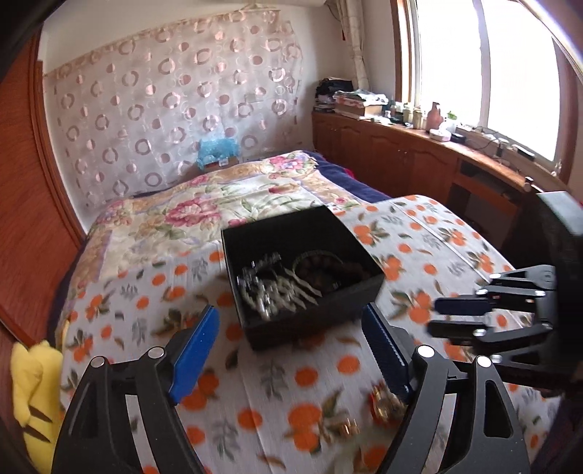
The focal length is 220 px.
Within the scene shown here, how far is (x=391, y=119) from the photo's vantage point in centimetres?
140.5

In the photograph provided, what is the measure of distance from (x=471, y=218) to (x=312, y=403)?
69.10 inches

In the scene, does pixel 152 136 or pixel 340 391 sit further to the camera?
pixel 152 136

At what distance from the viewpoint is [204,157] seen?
173.8 cm

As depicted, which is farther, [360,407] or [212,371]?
[212,371]

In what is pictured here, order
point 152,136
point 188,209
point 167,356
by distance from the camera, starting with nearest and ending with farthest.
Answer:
point 167,356, point 188,209, point 152,136

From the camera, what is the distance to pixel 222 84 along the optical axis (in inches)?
57.44

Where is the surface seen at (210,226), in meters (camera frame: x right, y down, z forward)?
(-0.324, -0.087, 0.853)

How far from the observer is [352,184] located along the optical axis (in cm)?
108.7

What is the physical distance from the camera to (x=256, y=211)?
3.003ft

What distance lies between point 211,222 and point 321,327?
78.3 cm

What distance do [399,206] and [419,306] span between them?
0.701 ft

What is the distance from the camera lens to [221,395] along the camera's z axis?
158 mm

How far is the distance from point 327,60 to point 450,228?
2.261 m

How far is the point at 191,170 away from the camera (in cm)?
178.5

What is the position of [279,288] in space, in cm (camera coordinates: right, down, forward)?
(-1.3, 4.3, 23.5)

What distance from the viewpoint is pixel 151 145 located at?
4.824 ft

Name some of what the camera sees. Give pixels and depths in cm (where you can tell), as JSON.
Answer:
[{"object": "dark beaded bracelet", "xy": [320, 272]}, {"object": "black box", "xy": [302, 270], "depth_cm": 25.2}, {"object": "yellow plush toy", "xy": [31, 394]}]
